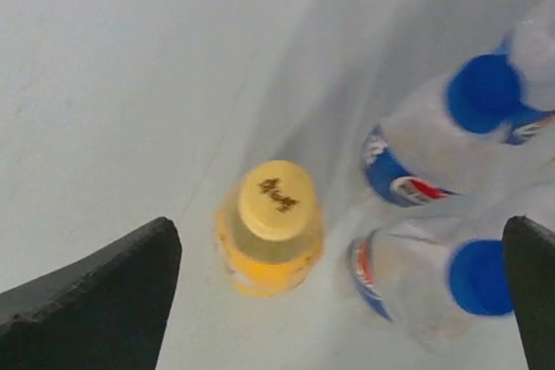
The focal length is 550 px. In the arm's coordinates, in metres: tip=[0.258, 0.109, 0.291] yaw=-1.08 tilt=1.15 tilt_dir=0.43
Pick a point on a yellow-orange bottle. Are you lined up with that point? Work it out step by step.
Yellow-orange bottle: pixel (270, 227)
Spot straight below the gripper: (303, 265)
Error right in the picture ≈ -0.018 m
Error up in the picture ≈ 0.009 m
Picture right, in the arm's axes = (cos(yaw), sin(yaw)) = (cos(-1.08), sin(-1.08)) = (0.471, -0.882)
Picture up, in the arm's axes = (-sin(yaw), cos(yaw)) = (0.882, 0.471)
Move = error right × picture right + error up × picture up = -0.018 × (0.471, -0.882) + 0.009 × (0.882, 0.471) = (-0.001, 0.020) m
New position = tip + move = (0.258, 0.109) + (-0.001, 0.020) = (0.257, 0.129) m
Length of the move = √((-0.001)² + 0.020²) = 0.02002 m
Lined up (within 0.02 m)? 0.02002 ≥ 0.02, so no
